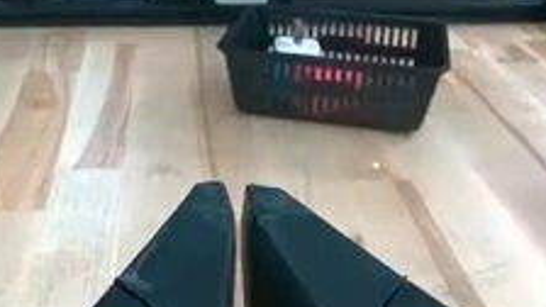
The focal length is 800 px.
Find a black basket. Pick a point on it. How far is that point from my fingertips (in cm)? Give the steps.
Where the fingertips would meet: pixel (251, 226), depth ≈ 10.9 cm
Black basket: pixel (359, 86), depth ≈ 53.5 cm
Ahead = object depth - fingertip depth = 53.5 - 10.9 = 42.6 cm
Right of the fingertips ≈ 11.4 cm
Down from the fingertips ≈ -2.1 cm
Distance = √(ahead² + right² + down²) = √(42.6² + 11.4² + (-2.1)²) = 44.1 cm
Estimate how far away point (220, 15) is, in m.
0.751
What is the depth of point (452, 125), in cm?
55.5
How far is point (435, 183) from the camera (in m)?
0.483
